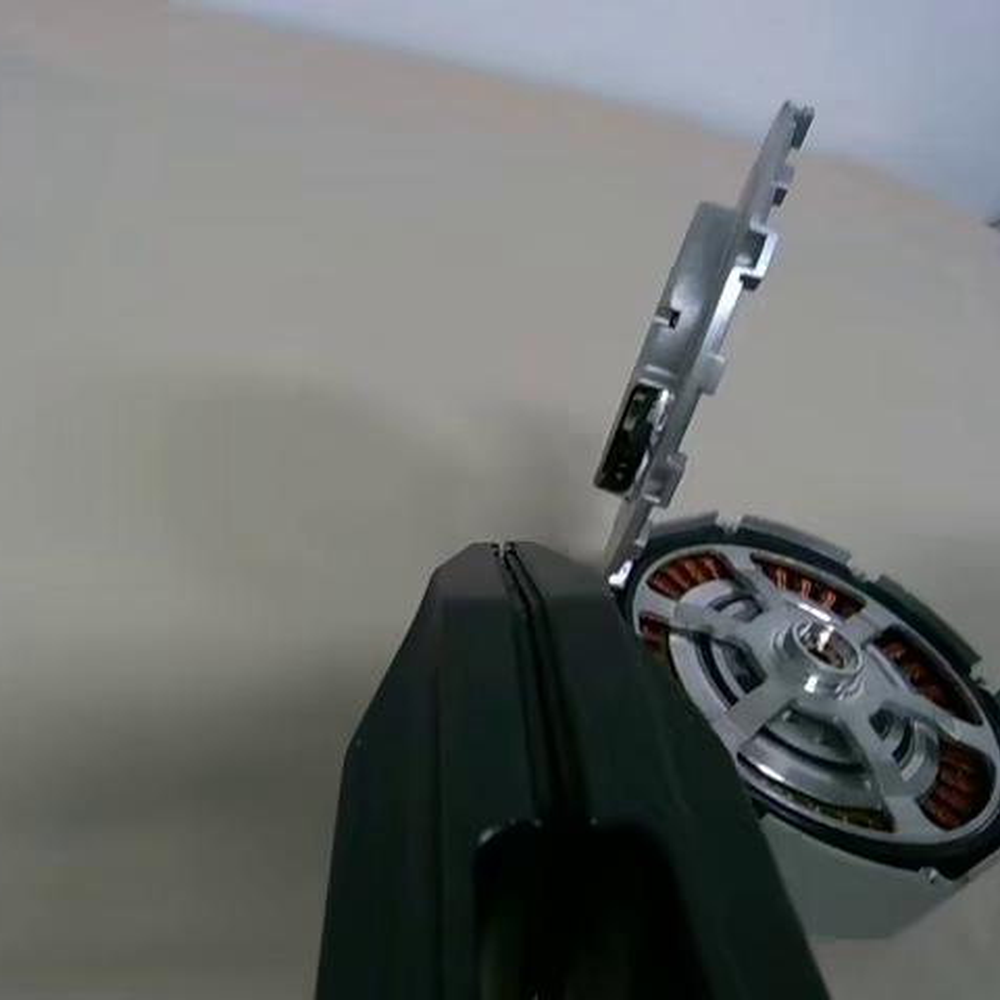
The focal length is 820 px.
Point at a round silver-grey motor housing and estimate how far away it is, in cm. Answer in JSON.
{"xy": [890, 776], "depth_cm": 14.6}
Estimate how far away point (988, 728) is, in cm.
15.8
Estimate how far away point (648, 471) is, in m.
0.130
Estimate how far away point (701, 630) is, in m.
0.163
